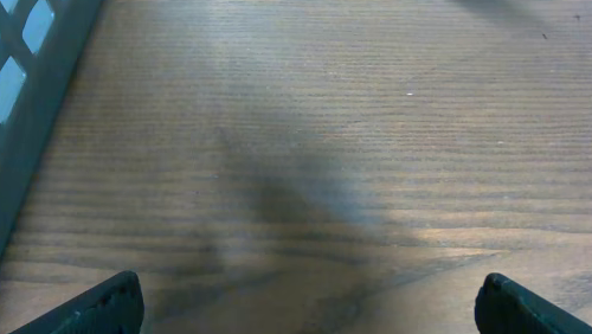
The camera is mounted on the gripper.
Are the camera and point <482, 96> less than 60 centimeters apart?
yes
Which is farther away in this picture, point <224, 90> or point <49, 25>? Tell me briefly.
Looks like point <224, 90>.
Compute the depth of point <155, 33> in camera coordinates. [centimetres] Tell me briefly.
Around 24.0 centimeters.
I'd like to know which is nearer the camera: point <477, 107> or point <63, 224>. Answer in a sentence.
Pretty sure it's point <63, 224>.
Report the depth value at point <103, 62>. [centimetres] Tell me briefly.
Somewhere near 22.7 centimeters.
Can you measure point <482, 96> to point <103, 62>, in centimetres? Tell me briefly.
Around 22.9 centimeters.
